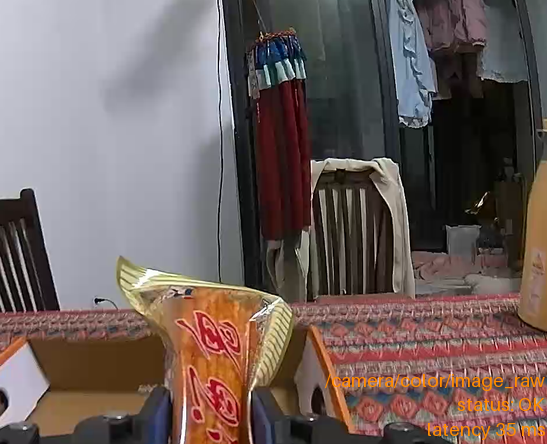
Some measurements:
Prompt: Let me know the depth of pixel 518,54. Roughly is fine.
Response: Estimated at 246 centimeters.

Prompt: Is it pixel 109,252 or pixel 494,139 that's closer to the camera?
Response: Pixel 109,252 is nearer the lens.

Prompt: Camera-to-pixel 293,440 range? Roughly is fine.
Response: I'd estimate 9 centimeters.

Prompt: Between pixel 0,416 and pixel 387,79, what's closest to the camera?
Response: That would be pixel 0,416.

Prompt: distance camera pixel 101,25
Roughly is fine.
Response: It's about 184 centimeters away.

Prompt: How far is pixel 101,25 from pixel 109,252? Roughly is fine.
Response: The distance is about 111 centimeters.

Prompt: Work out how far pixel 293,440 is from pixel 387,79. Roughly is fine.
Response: It's about 215 centimeters.

